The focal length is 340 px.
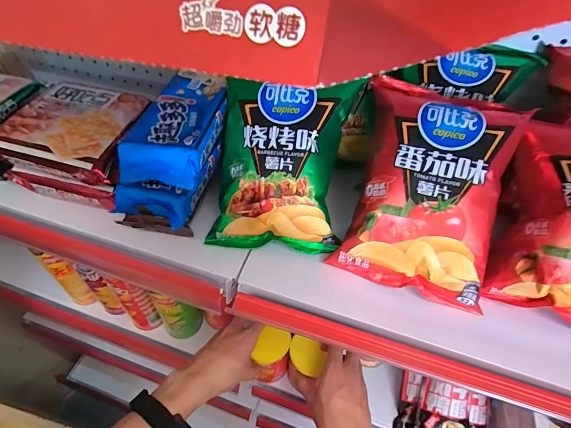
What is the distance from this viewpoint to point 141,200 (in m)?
0.309

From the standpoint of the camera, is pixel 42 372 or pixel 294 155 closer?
pixel 294 155

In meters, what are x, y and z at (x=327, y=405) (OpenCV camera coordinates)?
(0.050, 0.228, 0.403)

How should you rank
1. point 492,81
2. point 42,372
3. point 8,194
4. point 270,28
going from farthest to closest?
point 42,372 → point 8,194 → point 492,81 → point 270,28

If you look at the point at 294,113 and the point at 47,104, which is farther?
the point at 47,104

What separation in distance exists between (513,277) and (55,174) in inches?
17.49

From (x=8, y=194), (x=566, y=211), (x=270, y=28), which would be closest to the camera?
(x=270, y=28)

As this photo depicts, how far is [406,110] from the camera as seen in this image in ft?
0.999

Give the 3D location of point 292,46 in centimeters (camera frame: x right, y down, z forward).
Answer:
(0.2, -4.6, 9.3)

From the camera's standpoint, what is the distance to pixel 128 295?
50.3cm

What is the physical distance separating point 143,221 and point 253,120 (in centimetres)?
15.2

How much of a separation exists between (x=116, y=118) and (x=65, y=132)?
1.97 inches

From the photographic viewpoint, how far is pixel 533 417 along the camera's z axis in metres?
0.441

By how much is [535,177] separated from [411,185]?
11.6 cm

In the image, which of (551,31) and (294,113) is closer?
(294,113)

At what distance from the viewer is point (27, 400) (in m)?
1.079

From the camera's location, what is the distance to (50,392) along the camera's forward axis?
114.5 cm

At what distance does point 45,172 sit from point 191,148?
0.556 ft

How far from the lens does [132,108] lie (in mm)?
361

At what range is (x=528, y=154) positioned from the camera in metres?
0.317

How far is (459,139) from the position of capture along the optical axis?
0.293 m

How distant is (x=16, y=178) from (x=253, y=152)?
0.893 ft

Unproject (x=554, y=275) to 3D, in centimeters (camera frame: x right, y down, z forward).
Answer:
(21.8, 5.0, 28.3)
